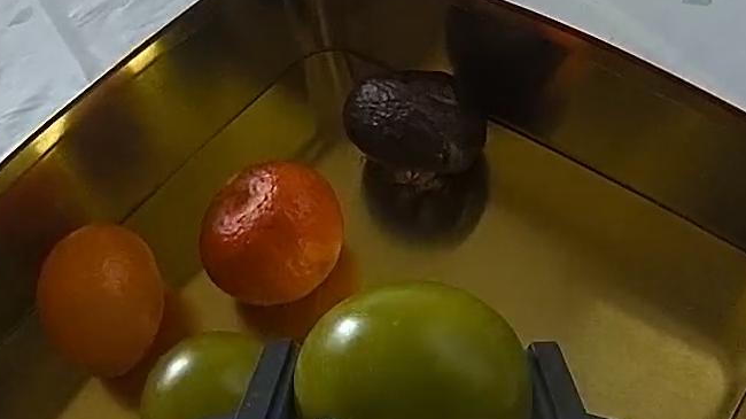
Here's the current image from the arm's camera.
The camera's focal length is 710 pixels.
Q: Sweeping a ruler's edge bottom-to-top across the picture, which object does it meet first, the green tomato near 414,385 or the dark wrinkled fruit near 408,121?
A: the green tomato
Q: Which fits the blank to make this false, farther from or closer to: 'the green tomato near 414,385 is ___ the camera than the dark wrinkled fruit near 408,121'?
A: farther from
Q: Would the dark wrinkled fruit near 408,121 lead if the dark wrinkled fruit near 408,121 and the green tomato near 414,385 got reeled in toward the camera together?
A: no
